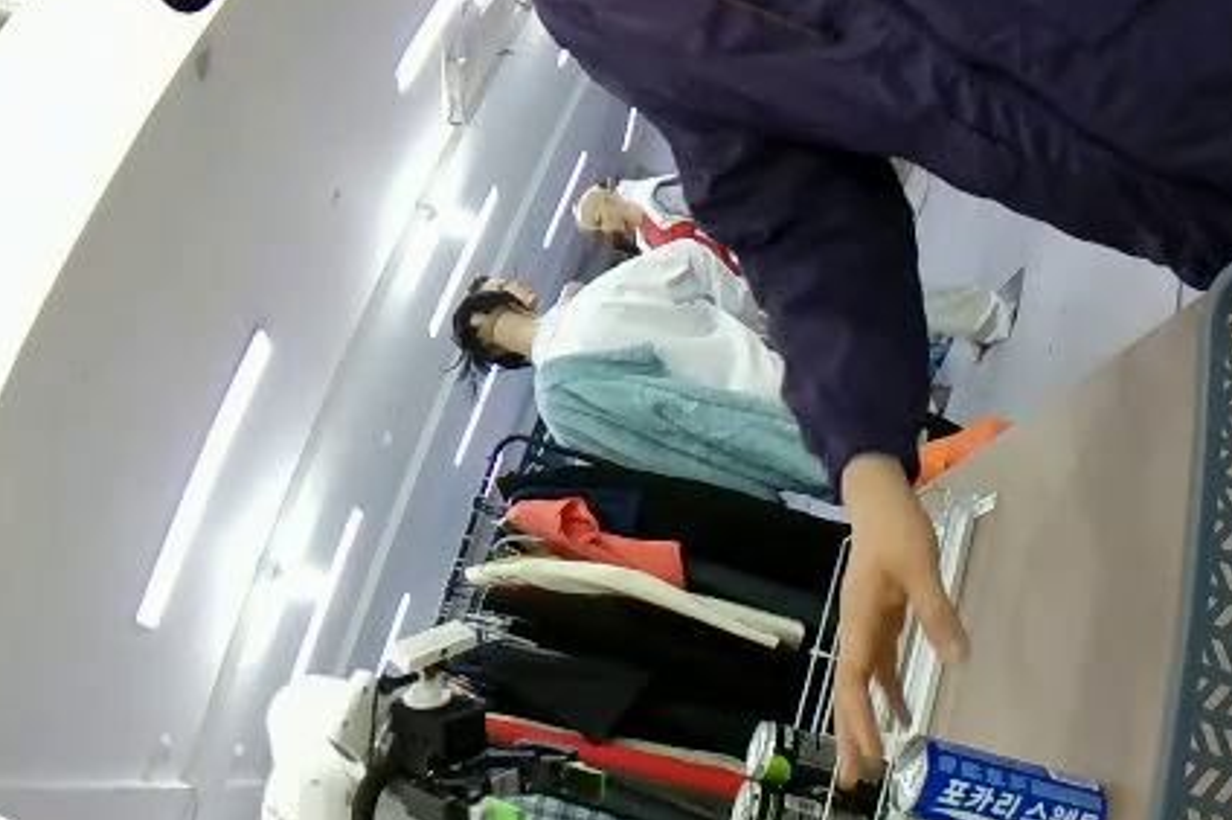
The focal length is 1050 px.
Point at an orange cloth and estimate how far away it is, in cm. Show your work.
Pixel: (562, 521)
Opposite edges: (510, 511), (681, 556)
Size in pixels = √((681 - 510)² + (556 - 511)²) = 177 px
Physical size ≈ 34.0 cm
Distance = focal length × physical size / size in pixels = 1050 × 34.0 / 177 = 201.7 cm
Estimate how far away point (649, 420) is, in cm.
220.1
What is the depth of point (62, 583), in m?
2.374
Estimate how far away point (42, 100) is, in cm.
187.1
